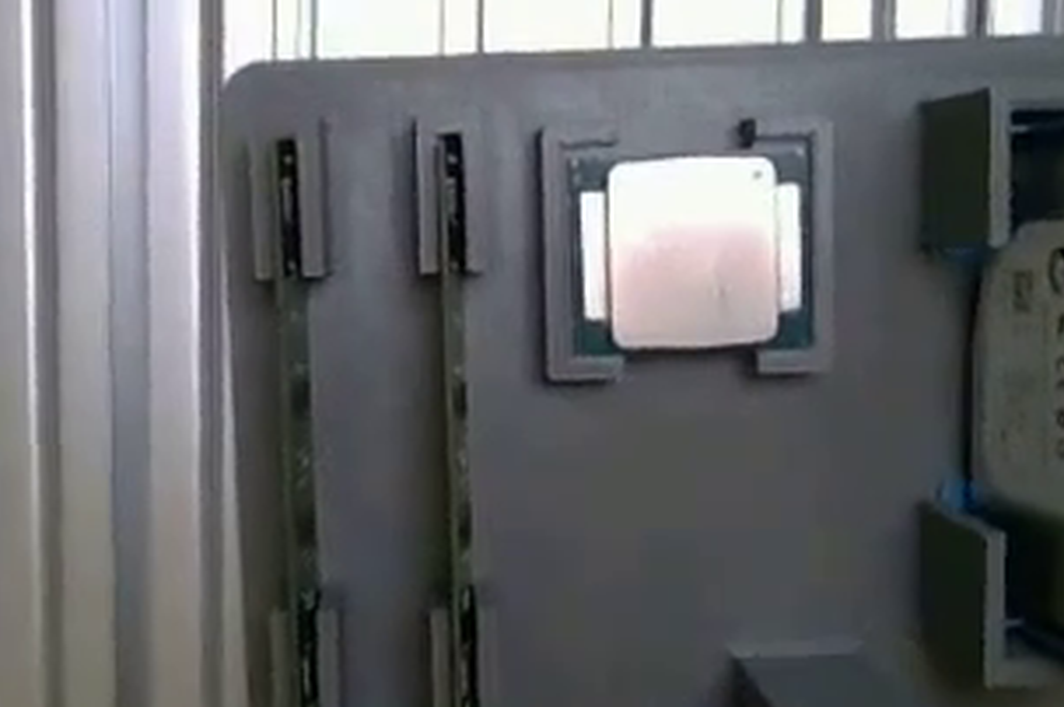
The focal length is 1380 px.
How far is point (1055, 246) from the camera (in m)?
0.274
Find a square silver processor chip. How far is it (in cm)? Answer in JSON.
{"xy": [691, 222], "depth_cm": 30.5}
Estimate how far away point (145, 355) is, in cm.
33.6
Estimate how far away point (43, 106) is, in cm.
33.1
